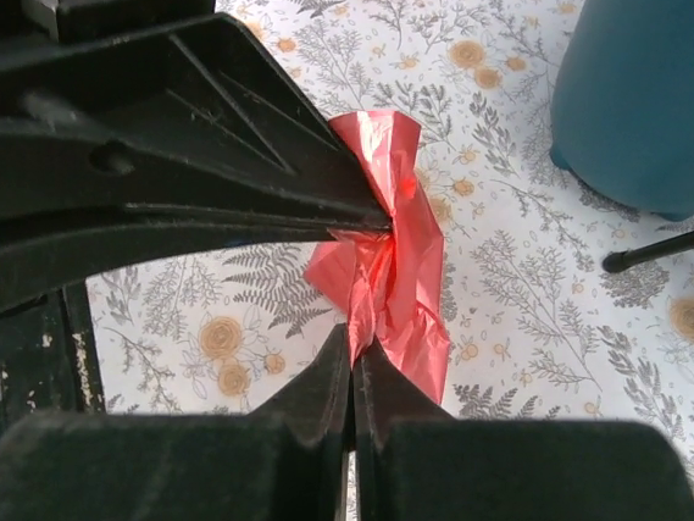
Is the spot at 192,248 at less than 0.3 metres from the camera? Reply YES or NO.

YES

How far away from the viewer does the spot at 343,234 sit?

13.7 centimetres

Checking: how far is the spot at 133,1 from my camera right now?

11.8 centimetres

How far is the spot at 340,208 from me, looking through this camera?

13.0 centimetres

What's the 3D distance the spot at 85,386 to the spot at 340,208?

41.8 centimetres

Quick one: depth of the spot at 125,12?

11.7 centimetres

